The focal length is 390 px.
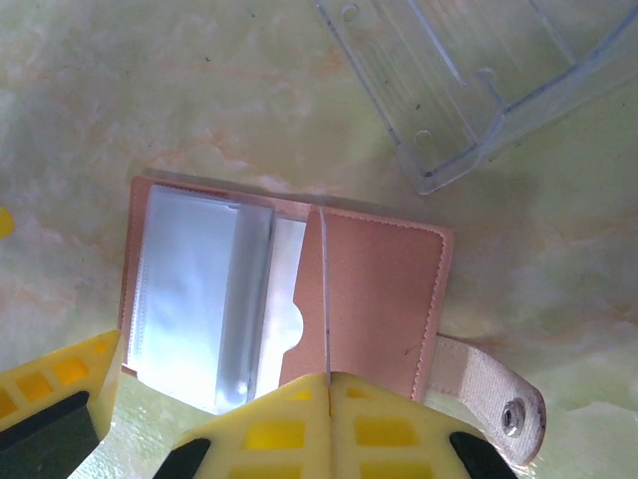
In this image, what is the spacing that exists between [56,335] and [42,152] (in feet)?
0.370

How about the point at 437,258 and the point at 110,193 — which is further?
the point at 110,193

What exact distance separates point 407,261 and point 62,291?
20.7cm

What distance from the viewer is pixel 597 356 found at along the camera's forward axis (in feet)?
0.427

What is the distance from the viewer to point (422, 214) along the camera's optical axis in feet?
0.498

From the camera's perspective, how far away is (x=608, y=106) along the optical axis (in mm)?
128

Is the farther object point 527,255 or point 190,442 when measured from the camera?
point 527,255

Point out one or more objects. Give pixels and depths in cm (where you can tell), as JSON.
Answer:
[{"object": "clear plastic tray", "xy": [469, 80]}, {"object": "open card holder", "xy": [379, 299], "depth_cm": 15.8}]

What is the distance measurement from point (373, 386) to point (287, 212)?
0.105m

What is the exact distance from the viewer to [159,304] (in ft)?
0.621

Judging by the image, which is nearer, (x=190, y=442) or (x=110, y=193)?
(x=190, y=442)

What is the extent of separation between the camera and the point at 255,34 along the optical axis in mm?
178

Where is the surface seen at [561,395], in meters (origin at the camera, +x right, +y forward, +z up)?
(0.084, 0.134, -0.054)

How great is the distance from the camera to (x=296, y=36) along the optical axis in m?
0.170

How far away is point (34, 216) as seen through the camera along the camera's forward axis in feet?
0.788

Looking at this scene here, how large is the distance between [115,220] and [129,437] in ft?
0.398

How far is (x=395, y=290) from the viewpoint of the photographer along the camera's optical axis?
0.156 m

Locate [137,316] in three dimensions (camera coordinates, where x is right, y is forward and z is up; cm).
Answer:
(-9.6, 20.0, -4.0)
